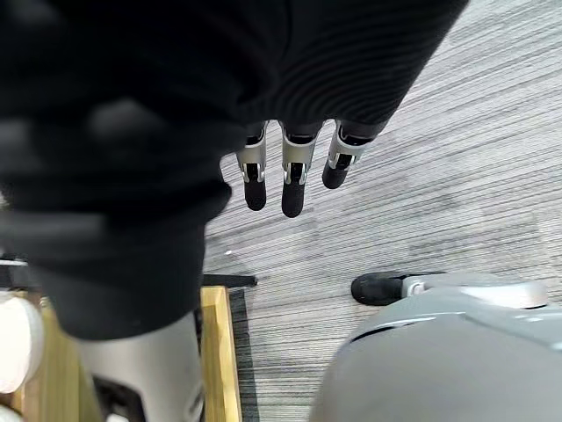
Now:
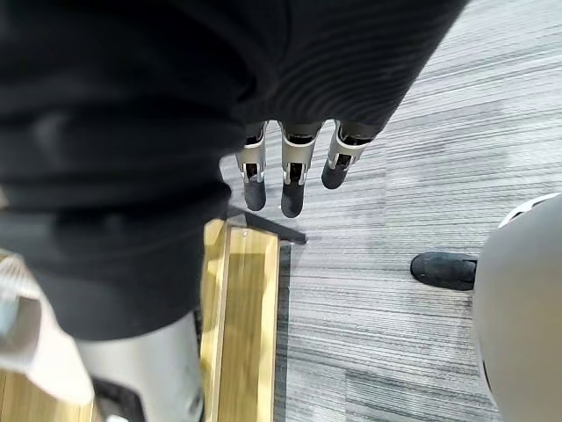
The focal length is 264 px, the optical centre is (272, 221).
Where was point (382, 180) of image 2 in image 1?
[311, 215]
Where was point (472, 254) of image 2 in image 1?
[400, 270]
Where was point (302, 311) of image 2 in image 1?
[265, 354]
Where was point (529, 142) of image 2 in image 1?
[423, 163]
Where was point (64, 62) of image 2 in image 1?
on the gripper
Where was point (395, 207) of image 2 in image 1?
[328, 237]
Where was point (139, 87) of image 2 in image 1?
on the gripper
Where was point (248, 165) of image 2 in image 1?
on the gripper
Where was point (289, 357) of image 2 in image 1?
[260, 405]
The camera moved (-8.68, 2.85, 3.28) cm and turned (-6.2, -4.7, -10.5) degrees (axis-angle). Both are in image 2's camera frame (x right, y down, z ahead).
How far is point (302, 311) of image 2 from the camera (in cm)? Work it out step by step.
In image 1: (265, 354)
Lens distortion: small
Without the rotation = (265, 354) rotated by (6.2, 4.7, 10.5) degrees = (266, 318)
Shift in x = 266 - 302 = -36 px
Pixels from centre = 266 - 272 = -6 px
Depth = (focal length · move right - pixels from centre · move ahead) / shift = (264 · (-8.68) - (-6) · 3.28) / (-36) = (-2291.52 - (-19.68)) / (-36) = -2271.84 / (-36) = 63.1 cm
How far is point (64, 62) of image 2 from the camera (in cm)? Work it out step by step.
In image 1: it moves with the camera, so can't triangulate
Estimated depth ≈ 3.4 cm
